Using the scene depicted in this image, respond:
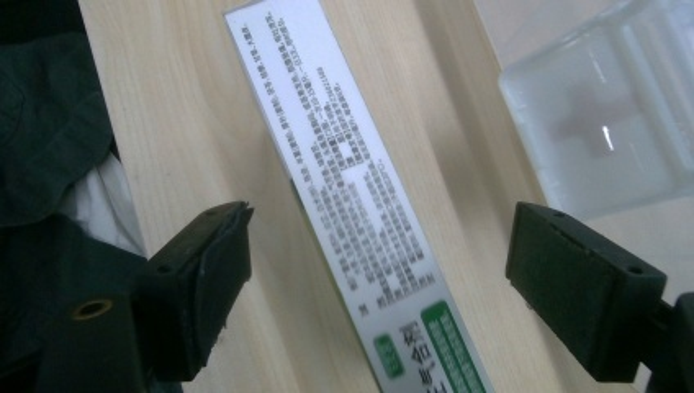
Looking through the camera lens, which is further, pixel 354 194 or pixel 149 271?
pixel 354 194

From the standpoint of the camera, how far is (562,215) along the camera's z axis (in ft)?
0.289

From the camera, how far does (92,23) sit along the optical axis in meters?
0.186

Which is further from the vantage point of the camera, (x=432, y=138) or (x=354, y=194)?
(x=432, y=138)

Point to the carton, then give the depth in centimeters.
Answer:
(352, 197), 9.4 centimeters

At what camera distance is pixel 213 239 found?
0.256 ft

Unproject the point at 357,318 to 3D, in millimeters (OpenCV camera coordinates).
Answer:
(3, 32, 92)

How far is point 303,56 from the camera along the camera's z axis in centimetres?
9.7

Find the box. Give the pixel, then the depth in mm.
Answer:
(604, 105), 125 mm

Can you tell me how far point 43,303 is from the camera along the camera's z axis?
23.0 cm

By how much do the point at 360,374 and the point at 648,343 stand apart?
13.8cm

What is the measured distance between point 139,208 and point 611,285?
19.0cm

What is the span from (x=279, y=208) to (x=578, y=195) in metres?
0.133

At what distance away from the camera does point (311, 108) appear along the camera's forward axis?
3.77 inches

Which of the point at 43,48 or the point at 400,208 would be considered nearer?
the point at 400,208

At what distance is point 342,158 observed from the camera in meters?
0.095

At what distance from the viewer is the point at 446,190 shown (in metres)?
0.194

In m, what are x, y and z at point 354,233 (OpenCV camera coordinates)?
(0.002, 0.010, 0.093)

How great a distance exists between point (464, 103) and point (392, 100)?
41mm
